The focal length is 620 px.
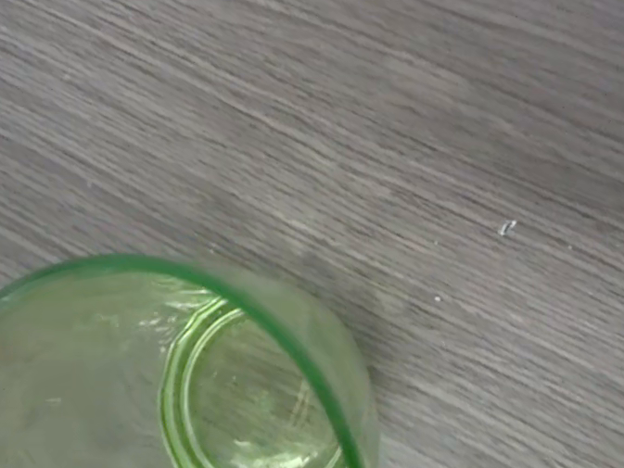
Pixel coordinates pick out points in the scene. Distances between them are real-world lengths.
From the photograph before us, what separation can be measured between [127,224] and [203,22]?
0.213 feet

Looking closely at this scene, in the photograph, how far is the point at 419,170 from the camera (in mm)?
183

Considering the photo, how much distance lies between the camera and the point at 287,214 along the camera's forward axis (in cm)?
19.2

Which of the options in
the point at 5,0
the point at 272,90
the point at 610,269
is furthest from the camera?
the point at 5,0

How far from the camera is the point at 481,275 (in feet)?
0.588

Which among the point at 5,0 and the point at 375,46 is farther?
the point at 5,0

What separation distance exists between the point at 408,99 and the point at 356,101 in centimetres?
1.6

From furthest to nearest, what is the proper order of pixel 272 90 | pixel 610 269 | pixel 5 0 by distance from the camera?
pixel 5 0
pixel 272 90
pixel 610 269

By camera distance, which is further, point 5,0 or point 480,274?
point 5,0

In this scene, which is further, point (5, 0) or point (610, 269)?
point (5, 0)

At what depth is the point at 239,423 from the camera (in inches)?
7.68

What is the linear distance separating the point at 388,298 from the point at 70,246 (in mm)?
103

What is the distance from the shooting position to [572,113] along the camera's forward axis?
17.3 centimetres

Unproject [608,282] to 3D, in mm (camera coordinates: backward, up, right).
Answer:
(-171, -13, 84)

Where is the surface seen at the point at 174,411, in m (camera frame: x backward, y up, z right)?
(-0.199, -0.050, -0.041)

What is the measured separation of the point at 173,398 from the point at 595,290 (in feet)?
0.423

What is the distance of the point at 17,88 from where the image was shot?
0.697 ft

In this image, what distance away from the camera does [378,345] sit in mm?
186

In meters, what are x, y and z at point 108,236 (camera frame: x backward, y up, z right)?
(-0.205, 0.000, -0.064)

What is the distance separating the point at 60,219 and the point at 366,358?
107mm

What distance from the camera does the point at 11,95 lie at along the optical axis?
213 mm

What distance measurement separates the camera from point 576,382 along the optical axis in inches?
6.83

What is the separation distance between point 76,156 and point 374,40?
10.2 centimetres
